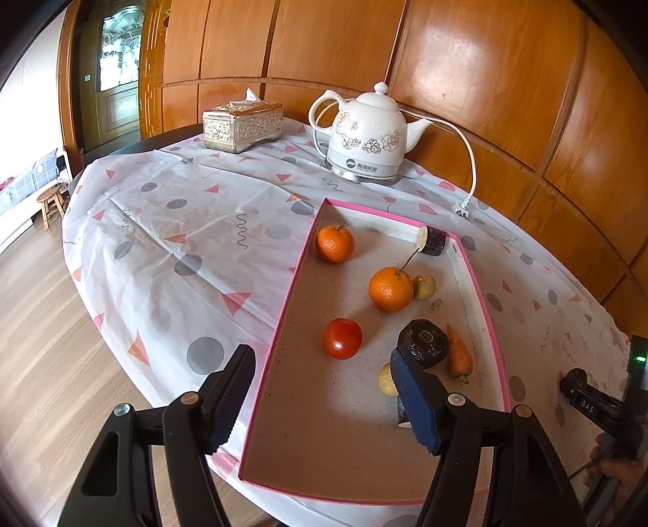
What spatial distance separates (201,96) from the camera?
682 millimetres

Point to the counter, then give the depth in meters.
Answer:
[162,251], 0.227 meters

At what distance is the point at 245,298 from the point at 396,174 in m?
0.398

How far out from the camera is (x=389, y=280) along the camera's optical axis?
0.206 m

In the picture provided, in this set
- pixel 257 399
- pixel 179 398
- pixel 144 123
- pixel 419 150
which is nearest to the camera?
pixel 179 398

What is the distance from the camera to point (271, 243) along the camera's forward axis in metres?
0.268

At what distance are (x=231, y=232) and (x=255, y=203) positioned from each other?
71 mm

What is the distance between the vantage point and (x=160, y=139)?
0.509 metres

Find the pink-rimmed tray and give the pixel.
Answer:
[280,337]

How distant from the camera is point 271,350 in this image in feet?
0.489

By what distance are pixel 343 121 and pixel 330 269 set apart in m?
0.303

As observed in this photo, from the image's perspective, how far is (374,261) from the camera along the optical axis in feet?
0.883

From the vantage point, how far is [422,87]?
0.378 metres

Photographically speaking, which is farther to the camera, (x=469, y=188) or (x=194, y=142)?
(x=194, y=142)

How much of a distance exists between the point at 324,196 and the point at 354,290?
0.180 m

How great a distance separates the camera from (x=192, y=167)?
38.8 centimetres

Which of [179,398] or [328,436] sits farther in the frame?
[328,436]

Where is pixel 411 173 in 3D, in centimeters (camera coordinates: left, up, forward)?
(-19.4, 23.7, 48.2)

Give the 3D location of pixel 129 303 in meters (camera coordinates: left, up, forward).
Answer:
(0.186, -0.020, 0.187)
